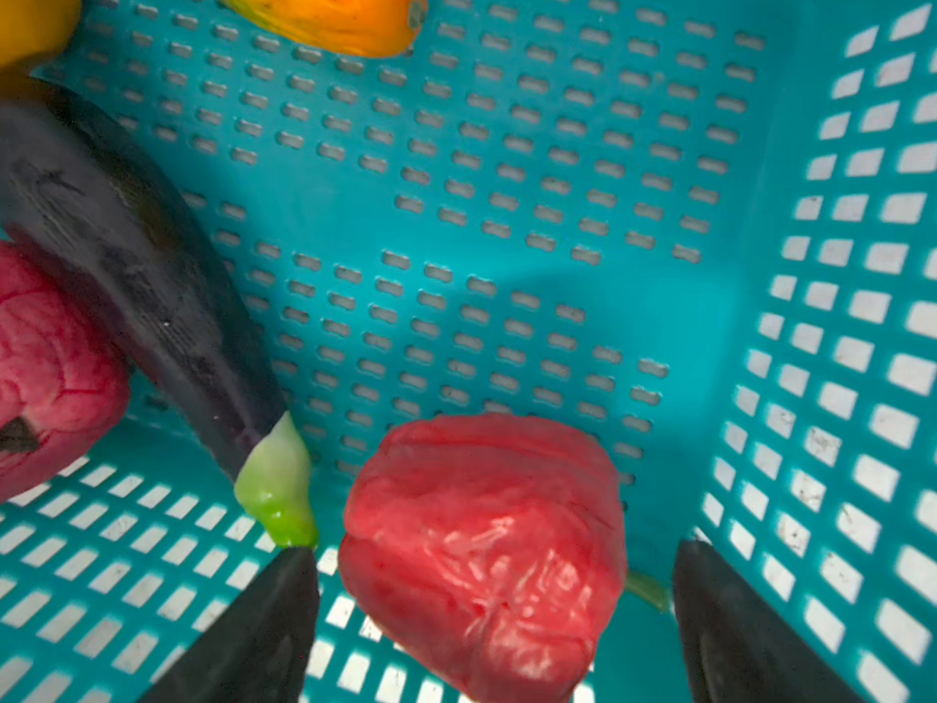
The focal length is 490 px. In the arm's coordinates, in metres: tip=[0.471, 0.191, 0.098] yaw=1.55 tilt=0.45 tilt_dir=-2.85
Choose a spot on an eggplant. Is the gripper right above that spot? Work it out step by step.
Eggplant: pixel (52, 166)
Where the gripper would land: (497, 516)
Gap right in the picture ~ -0.122 m
Gap up in the picture ~ 0.079 m
Picture right, in the arm's axes = (cos(yaw), sin(yaw)) = (cos(1.55), sin(1.55)) = (0.021, 1.000)
Picture up, in the arm's axes = (-sin(yaw), cos(yaw)) = (-1.000, 0.021)
Move = gap right * picture right + gap up * picture up = -0.122 * (0.021, 1.000) + 0.079 * (-1.000, 0.021) = (-0.082, -0.120) m
Goal = tip + move = (0.471, 0.191) + (-0.082, -0.120) = (0.389, 0.071) m
Length of the move = sqrt((-0.082)**2 + (-0.120)**2) = 0.145 m
Lined up (within 0.02 m)? 0.145 >= 0.02, so no
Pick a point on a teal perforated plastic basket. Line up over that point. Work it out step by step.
Teal perforated plastic basket: pixel (759, 196)
Where the gripper would land: (497, 516)
Gap right in the picture ~ 0.075 m
Gap up in the picture ~ 0.074 m
Picture right, in the arm's axes = (cos(yaw), sin(yaw)) = (cos(1.55), sin(1.55)) = (0.021, 1.000)
Picture up, in the arm's axes = (-sin(yaw), cos(yaw)) = (-1.000, 0.021)
Move = gap right * picture right + gap up * picture up = 0.075 * (0.021, 1.000) + 0.074 * (-1.000, 0.021) = (-0.072, 0.077) m
Goal = tip + move = (0.471, 0.191) + (-0.072, 0.077) = (0.399, 0.268) m
Length of the move = sqrt((-0.072)**2 + 0.077**2) = 0.105 m
Lined up to begin with (within 0.02 m)? 0.105 >= 0.02, so no
